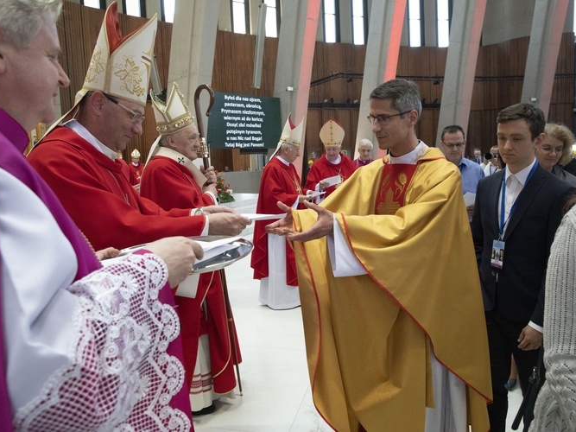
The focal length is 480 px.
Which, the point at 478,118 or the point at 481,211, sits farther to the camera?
the point at 478,118

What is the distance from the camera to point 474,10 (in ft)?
46.0

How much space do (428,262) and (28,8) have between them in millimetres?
1687

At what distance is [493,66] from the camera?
19174 mm

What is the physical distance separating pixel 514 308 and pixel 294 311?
10.6ft

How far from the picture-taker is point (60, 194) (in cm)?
180

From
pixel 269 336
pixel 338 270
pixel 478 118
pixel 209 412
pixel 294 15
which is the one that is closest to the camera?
pixel 338 270

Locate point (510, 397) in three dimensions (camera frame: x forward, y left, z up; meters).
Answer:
(3.00, -1.42, -1.16)

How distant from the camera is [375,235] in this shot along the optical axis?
6.60ft

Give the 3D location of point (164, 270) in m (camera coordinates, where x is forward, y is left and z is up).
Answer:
(0.87, 0.23, -0.10)

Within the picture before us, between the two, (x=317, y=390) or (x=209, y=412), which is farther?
(x=209, y=412)

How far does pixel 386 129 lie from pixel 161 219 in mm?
1115

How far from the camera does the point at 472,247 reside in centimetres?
210

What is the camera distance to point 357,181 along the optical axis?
243 cm

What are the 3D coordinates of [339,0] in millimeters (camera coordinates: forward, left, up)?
(18412, -2011, 8351)

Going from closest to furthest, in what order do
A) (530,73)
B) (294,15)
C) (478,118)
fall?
1. (294,15)
2. (530,73)
3. (478,118)

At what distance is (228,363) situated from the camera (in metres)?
2.97

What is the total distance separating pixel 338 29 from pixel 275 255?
1533 centimetres

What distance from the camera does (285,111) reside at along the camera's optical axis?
11.5 metres

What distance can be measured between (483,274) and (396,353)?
567 millimetres

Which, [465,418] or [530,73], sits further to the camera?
[530,73]

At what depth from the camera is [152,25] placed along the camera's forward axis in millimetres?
2291

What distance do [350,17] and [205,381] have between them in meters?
18.0
